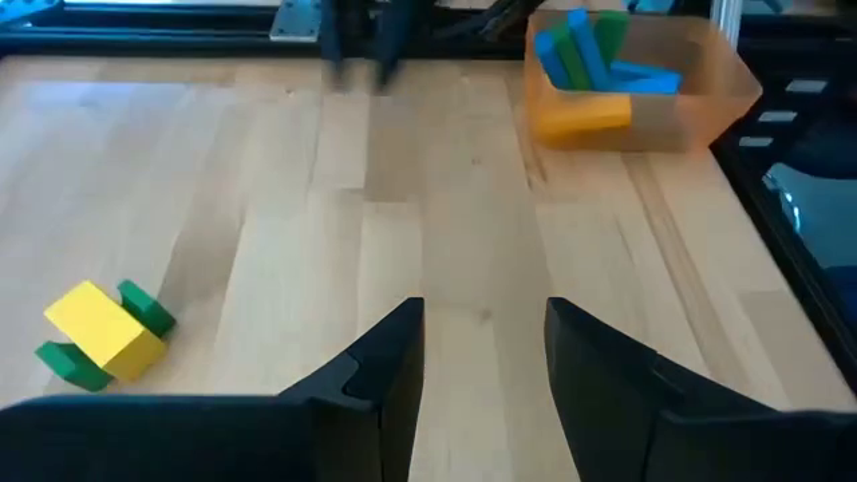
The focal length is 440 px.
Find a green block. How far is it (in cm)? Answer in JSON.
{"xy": [141, 305], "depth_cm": 26.7}
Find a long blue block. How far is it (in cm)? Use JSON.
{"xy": [542, 42], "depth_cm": 36.1}
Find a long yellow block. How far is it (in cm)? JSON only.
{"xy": [121, 346], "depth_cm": 25.1}
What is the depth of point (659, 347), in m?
0.296
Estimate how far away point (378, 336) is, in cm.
8.1
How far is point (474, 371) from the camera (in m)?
0.282
